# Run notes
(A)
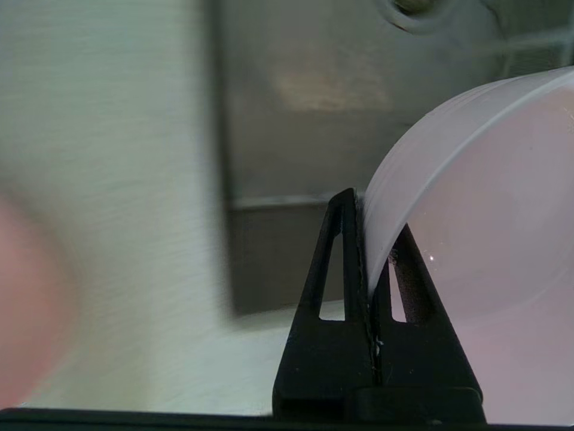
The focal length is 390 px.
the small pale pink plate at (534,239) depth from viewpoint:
6.9 inches
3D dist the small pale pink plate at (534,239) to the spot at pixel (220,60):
14.9 inches
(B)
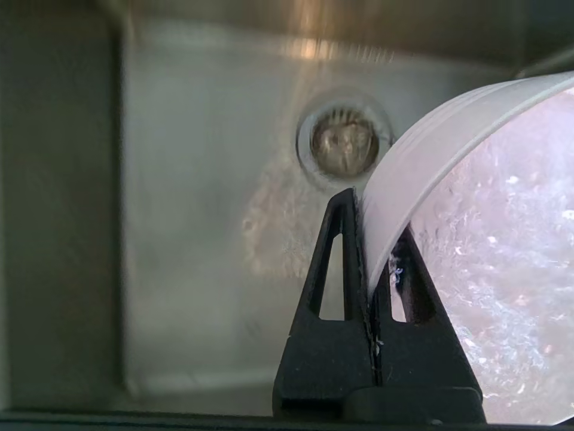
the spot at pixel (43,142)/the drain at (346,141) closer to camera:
the spot at pixel (43,142)
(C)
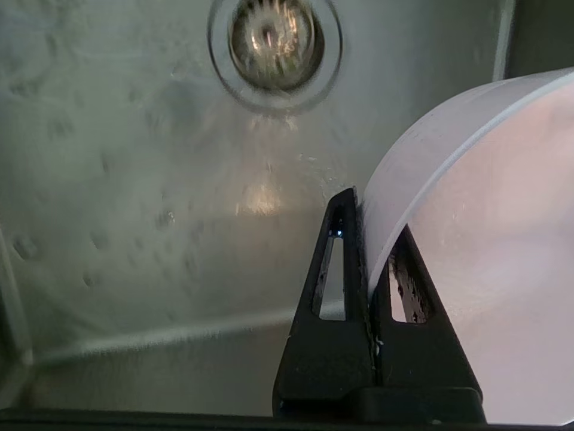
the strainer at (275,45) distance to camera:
13.2 inches
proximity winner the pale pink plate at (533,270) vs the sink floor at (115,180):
the pale pink plate
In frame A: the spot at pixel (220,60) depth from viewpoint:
17.4 inches
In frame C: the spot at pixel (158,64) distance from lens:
12.6 inches
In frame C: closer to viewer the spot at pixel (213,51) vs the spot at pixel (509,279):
the spot at pixel (509,279)
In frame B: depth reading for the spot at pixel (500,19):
13.9 inches
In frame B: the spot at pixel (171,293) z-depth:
16.8 inches
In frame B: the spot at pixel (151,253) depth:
16.6 inches
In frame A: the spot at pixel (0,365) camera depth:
10.4 inches
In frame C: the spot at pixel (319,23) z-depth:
13.2 inches
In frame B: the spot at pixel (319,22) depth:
15.3 inches
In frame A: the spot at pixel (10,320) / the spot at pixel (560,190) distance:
12.7 inches
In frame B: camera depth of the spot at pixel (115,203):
15.7 inches
